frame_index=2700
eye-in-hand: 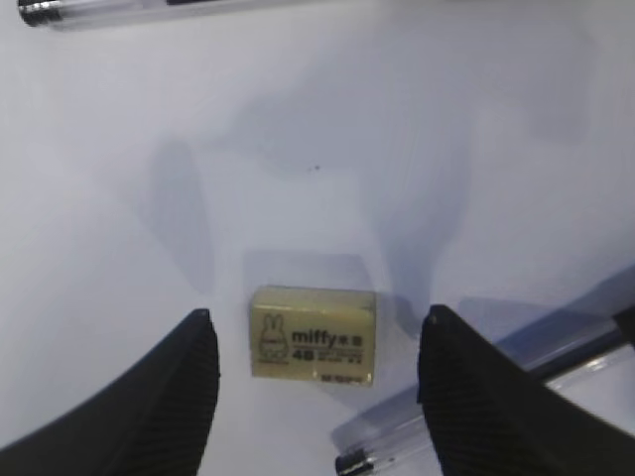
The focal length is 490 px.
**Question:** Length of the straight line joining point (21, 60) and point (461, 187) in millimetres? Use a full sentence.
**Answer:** Measured in 3D, the distance from point (21, 60) to point (461, 187) is 119 mm.

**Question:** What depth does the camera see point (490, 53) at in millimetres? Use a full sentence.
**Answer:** Looking through the camera, point (490, 53) is about 110 mm away.

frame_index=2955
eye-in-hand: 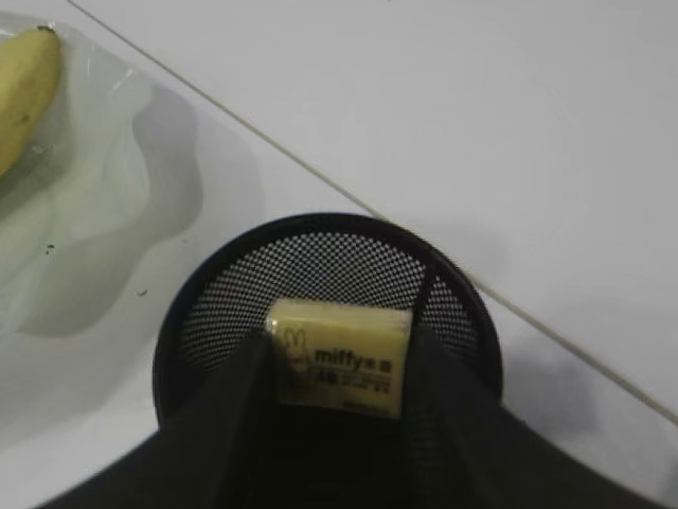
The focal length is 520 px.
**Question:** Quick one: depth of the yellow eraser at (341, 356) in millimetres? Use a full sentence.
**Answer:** The scene depth at the yellow eraser at (341, 356) is 112 mm.

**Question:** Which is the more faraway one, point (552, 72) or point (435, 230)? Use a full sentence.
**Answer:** Depth comparison of point (552, 72) and point (435, 230): the farther is point (552, 72).

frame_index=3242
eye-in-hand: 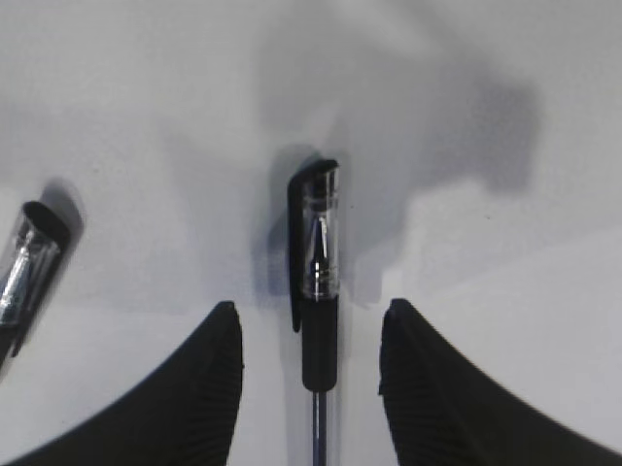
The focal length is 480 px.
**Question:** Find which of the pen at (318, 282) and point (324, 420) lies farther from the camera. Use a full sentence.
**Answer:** Of the pen at (318, 282) and point (324, 420), the one sitting further away is point (324, 420).

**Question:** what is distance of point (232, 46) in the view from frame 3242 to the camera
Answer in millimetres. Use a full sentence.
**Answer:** The depth of point (232, 46) in the view from frame 3242 is 110 mm.

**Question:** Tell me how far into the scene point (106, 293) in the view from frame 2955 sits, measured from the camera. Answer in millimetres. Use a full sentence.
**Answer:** The camera sees point (106, 293) in the view from frame 2955 at a depth of 248 mm.

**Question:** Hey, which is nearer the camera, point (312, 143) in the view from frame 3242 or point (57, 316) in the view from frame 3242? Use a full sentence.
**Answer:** Looking at point (312, 143) in the view from frame 3242 and point (57, 316) in the view from frame 3242, the camera sits closer to point (312, 143) in the view from frame 3242.

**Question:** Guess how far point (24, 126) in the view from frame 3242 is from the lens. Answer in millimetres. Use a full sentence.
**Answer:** The estimated depth of point (24, 126) in the view from frame 3242 from the camera is 118 mm.

